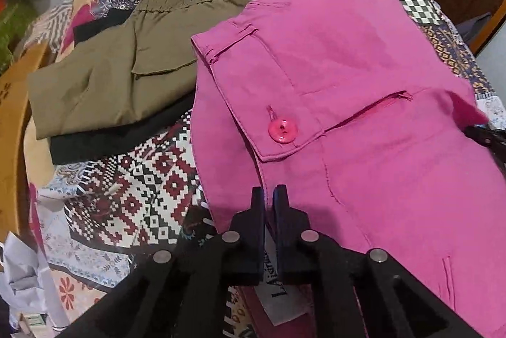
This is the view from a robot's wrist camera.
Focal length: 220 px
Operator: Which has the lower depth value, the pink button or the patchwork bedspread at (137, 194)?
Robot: pink button
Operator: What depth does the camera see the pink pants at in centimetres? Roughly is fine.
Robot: 15
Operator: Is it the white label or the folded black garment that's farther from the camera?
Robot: folded black garment
